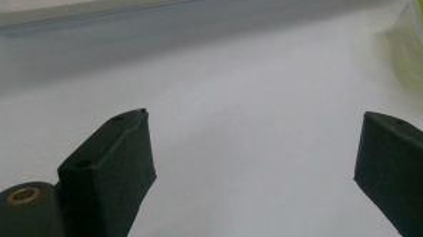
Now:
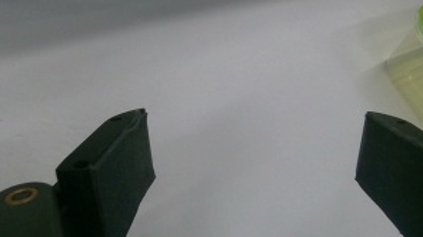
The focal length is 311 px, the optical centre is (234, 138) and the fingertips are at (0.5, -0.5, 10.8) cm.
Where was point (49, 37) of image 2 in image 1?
[69, 69]
